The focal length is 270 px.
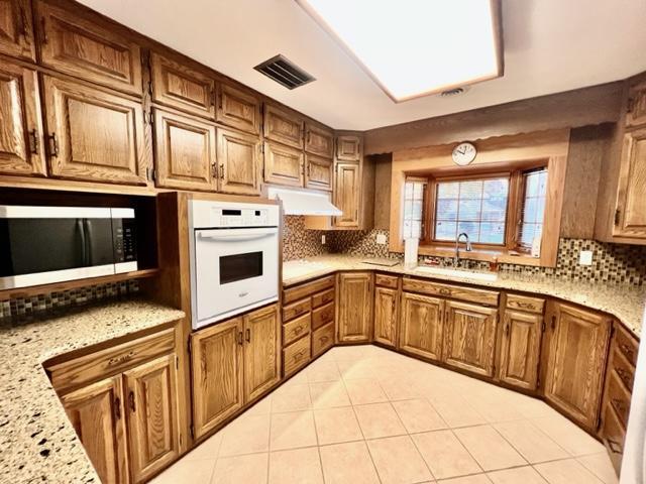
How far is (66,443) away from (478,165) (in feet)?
10.6

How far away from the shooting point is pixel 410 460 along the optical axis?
1592mm

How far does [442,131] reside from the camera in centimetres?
262

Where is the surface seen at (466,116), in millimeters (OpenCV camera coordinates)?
(1328, -1160, 2475)

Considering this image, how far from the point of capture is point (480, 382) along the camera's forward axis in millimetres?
2348

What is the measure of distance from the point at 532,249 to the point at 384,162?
1797 mm

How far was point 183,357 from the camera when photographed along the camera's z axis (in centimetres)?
154

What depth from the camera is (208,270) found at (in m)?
1.62

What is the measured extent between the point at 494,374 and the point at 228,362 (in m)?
2.18

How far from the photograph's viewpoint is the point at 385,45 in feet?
4.32

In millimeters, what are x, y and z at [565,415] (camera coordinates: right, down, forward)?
(1762, 1264, 1945)

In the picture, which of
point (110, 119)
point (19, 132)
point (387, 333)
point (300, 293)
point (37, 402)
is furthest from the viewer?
point (387, 333)

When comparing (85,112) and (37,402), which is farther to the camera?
(85,112)

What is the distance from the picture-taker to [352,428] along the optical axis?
6.02 feet

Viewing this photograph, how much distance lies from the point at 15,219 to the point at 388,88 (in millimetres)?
2006

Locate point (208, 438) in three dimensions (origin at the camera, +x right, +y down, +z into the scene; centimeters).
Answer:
(-74, 127, 173)

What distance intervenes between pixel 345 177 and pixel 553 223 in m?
2.00

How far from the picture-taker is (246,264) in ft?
6.20

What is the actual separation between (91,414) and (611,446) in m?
2.80

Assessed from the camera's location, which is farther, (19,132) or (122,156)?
(122,156)

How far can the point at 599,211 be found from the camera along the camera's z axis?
7.07 ft

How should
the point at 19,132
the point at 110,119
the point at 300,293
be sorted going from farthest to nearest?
the point at 300,293, the point at 110,119, the point at 19,132

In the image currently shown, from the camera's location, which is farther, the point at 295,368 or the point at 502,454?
the point at 295,368
